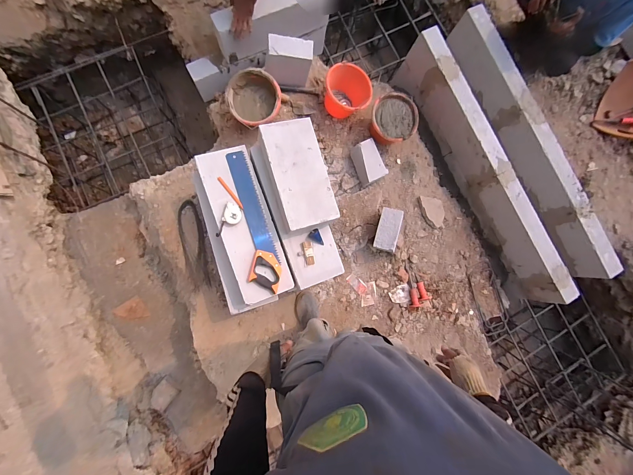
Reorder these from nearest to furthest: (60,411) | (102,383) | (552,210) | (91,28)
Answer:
(60,411) → (102,383) → (552,210) → (91,28)

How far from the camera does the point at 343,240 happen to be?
140.4 cm

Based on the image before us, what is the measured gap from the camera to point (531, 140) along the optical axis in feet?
4.694

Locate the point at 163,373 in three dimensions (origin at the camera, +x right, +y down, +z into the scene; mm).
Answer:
(-800, 711, 1459)

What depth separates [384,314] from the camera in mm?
1444

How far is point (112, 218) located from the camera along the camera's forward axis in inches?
60.90

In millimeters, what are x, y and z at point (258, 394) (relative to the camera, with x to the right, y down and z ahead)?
(-111, 298, 529)

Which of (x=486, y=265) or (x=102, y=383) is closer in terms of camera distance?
(x=102, y=383)

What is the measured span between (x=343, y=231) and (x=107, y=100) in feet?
7.094

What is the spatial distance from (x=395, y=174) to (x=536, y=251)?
0.786 m

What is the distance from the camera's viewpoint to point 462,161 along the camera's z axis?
59.34 inches

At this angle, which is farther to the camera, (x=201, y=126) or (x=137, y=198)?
(x=201, y=126)

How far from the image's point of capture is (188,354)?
1508mm

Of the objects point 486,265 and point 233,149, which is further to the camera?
point 486,265

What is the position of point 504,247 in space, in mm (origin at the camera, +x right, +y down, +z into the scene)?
(1034, 55, 1534)

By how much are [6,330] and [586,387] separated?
130.84 inches

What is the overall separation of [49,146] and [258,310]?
198.1 centimetres

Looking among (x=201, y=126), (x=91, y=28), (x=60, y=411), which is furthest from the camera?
(x=201, y=126)

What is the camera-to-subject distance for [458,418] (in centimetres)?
26.8

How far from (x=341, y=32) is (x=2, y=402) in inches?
108.32

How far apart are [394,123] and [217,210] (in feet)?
3.100

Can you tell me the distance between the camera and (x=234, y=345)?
50.10 inches

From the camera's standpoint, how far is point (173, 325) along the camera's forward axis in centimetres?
151.2
